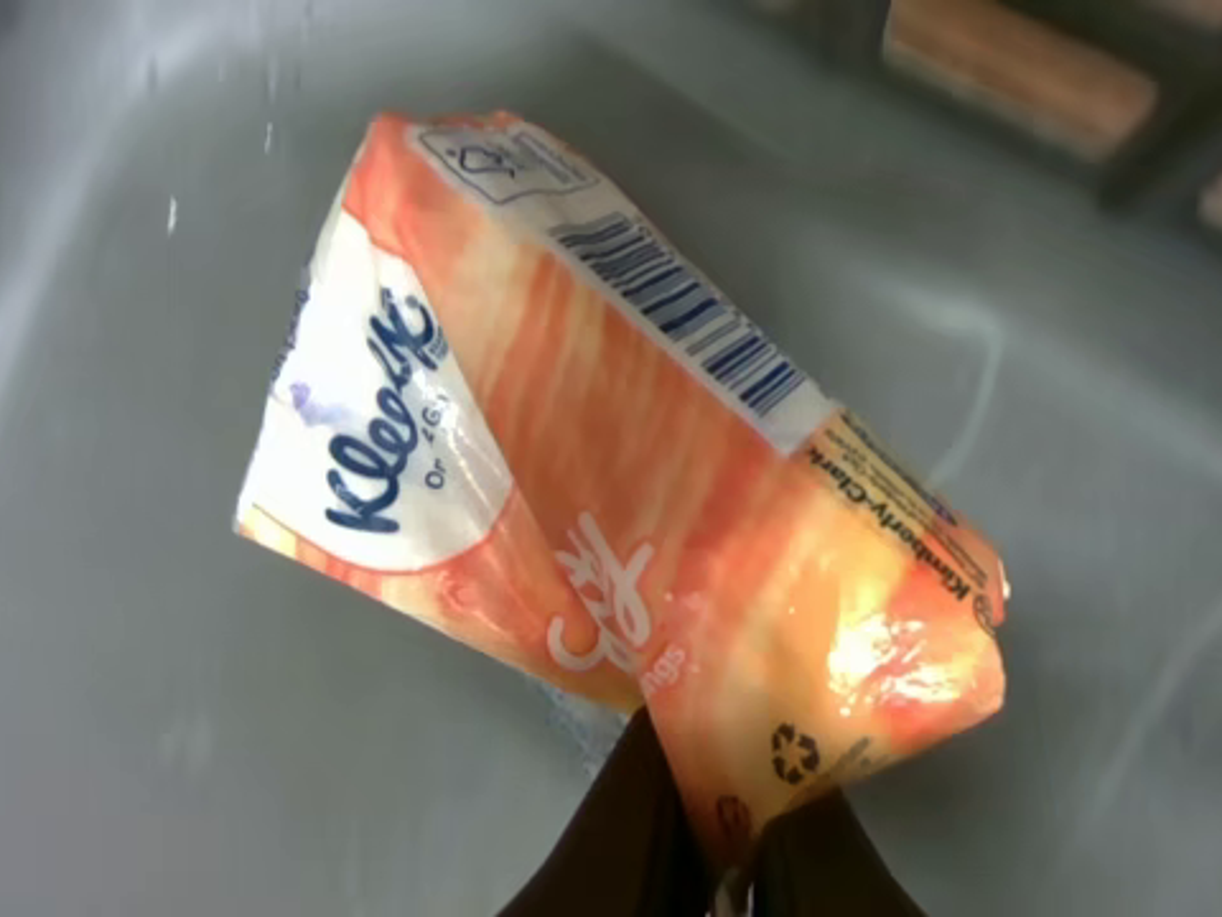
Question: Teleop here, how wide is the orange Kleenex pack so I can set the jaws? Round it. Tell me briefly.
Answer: Just about 4 cm.

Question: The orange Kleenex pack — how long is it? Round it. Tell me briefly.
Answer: Somewhere around 7 cm.

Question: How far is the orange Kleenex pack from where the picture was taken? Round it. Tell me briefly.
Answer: About 7 cm from the camera.

